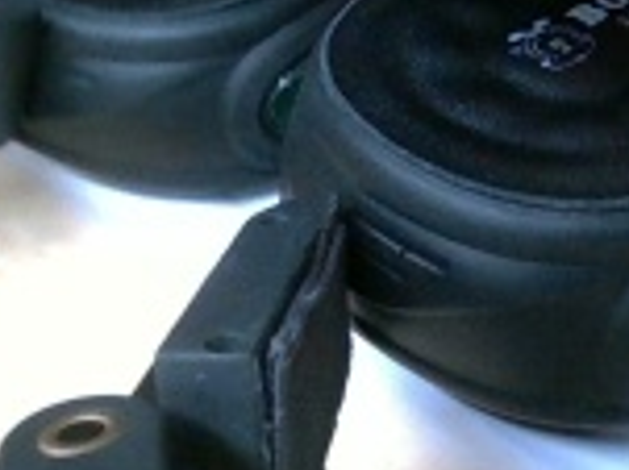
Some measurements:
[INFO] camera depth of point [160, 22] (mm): 132
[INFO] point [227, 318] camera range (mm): 73
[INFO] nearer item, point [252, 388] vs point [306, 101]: point [252, 388]
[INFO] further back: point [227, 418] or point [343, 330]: point [343, 330]
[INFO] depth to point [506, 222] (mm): 84
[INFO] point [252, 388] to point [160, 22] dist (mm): 78
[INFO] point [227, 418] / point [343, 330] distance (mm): 23
